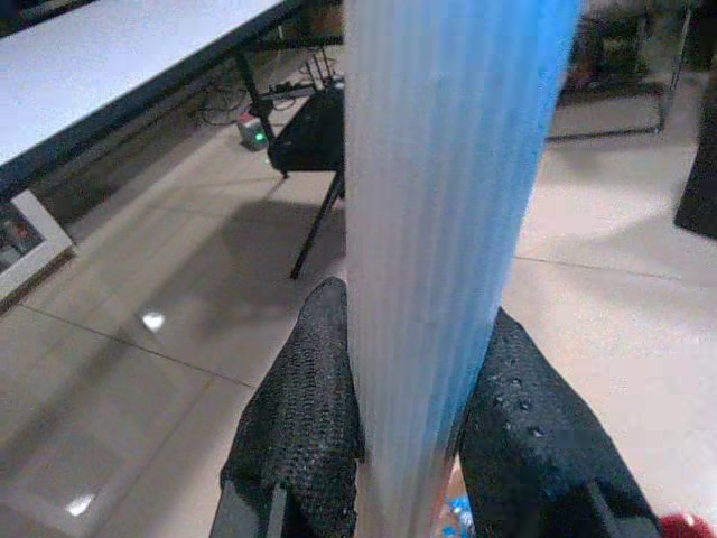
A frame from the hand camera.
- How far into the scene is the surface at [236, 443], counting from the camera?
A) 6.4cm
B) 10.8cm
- A
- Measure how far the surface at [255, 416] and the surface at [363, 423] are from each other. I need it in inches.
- 0.6in
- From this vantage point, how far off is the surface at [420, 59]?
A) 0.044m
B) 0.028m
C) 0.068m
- A
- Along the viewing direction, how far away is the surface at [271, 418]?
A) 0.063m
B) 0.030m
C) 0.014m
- A
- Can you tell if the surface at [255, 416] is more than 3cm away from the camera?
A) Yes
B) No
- A
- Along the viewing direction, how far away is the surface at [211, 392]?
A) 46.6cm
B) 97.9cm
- B
